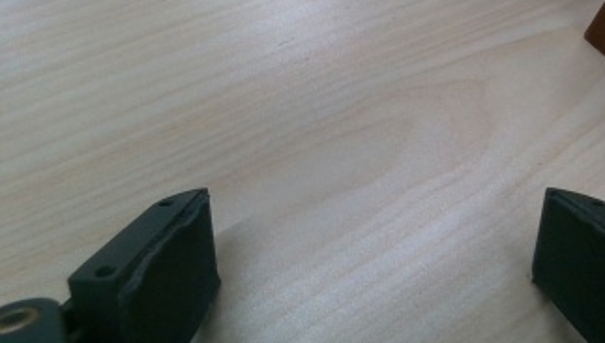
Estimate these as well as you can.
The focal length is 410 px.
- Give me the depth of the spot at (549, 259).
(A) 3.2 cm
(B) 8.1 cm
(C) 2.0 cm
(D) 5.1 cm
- (B) 8.1 cm
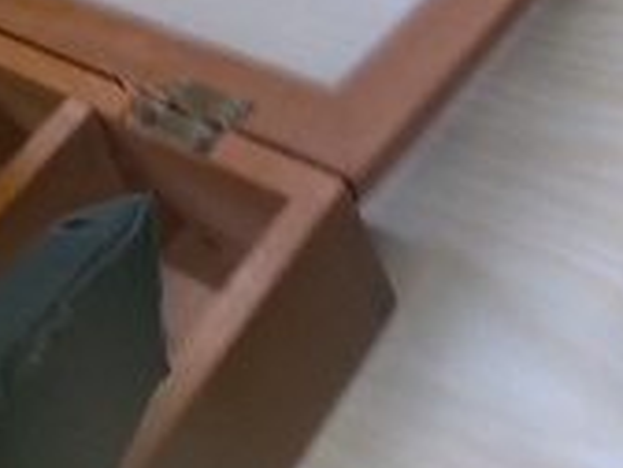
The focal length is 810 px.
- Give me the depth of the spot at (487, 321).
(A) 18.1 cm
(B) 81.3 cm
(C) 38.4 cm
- (A) 18.1 cm
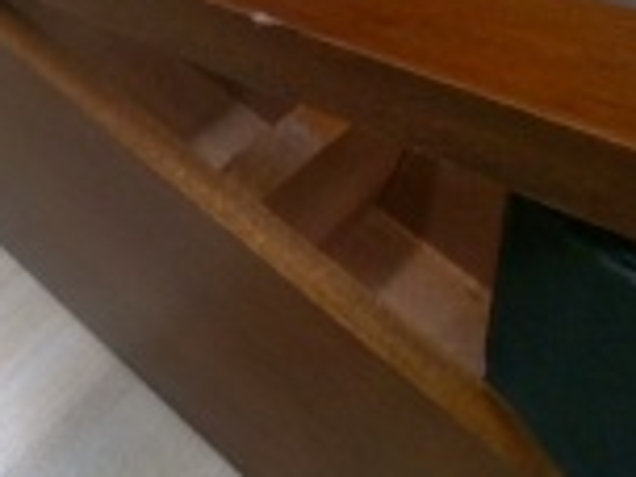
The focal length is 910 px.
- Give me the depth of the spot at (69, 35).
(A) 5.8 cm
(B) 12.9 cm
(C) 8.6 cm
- (B) 12.9 cm
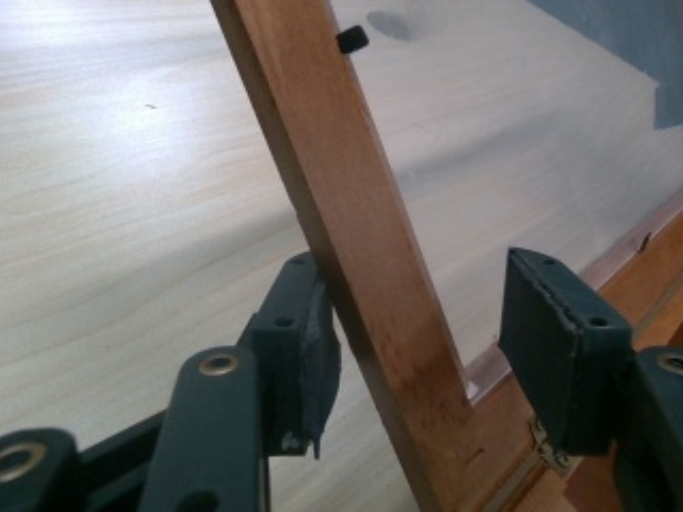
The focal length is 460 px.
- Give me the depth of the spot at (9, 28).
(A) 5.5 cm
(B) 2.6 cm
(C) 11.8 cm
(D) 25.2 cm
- (D) 25.2 cm
